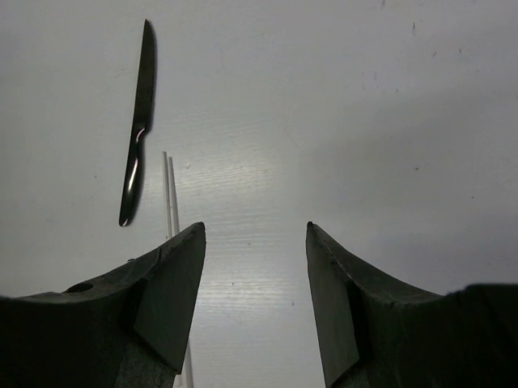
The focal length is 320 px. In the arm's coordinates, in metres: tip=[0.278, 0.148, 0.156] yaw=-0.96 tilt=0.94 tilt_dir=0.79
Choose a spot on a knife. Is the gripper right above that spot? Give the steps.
Knife: pixel (142, 113)
Where the gripper would land: (299, 218)
Gap right in the image ≈ -0.159 m
Gap up in the image ≈ 0.105 m
Image right, in the arm's axes = (cos(yaw), sin(yaw)) = (cos(-0.96), sin(-0.96)) = (0.574, -0.819)
Image up, in the arm's axes = (-sin(yaw), cos(yaw)) = (0.819, 0.574)
Move = gap right × image right + gap up × image up = -0.159 × (0.574, -0.819) + 0.105 × (0.819, 0.574) = (-0.005, 0.190) m
Goal = tip + move = (0.278, 0.148) + (-0.005, 0.190) = (0.273, 0.338) m
Distance to move = √((-0.005)² + 0.190²) = 0.190 m
Lined up (within 0.02 m)? 0.190 ≥ 0.02, so no
